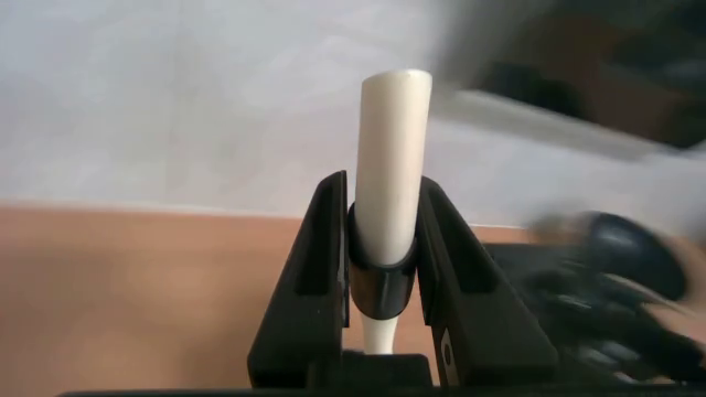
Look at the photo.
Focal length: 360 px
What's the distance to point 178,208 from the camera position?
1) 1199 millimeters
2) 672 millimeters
2

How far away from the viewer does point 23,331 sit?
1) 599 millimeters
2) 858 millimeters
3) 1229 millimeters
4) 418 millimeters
4

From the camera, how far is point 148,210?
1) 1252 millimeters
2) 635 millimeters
2

